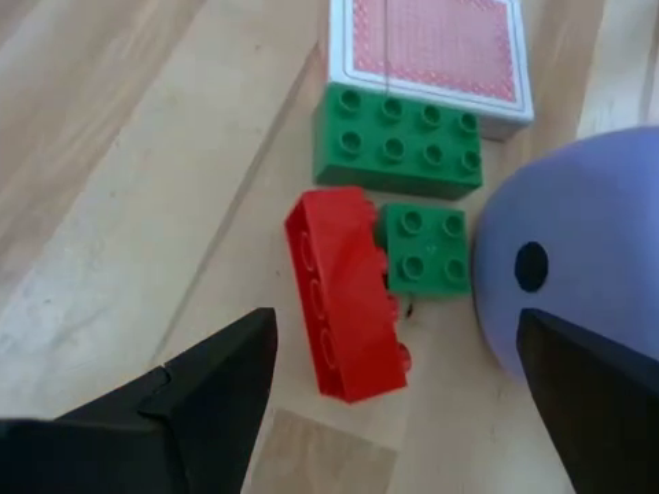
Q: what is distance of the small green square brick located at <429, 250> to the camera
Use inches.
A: 6.2 inches.
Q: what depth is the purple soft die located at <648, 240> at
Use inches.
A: 4.4 inches.
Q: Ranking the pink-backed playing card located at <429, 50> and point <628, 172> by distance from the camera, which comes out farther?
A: The pink-backed playing card located at <429, 50>.
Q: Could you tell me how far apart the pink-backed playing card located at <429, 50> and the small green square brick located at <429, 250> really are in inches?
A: 3.4 inches.
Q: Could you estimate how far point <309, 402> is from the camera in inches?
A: 6.0 inches.
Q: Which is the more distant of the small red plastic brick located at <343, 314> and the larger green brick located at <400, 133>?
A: The larger green brick.
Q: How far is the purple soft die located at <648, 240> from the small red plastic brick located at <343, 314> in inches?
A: 3.4 inches.
